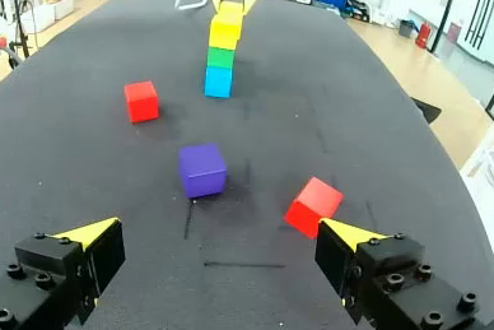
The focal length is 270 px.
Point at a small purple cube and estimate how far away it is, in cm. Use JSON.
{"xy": [203, 168], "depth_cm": 19.7}
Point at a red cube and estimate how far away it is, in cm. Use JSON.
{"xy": [318, 200], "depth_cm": 18.3}
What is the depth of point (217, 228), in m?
0.190
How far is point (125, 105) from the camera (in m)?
0.290
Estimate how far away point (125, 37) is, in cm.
43.8
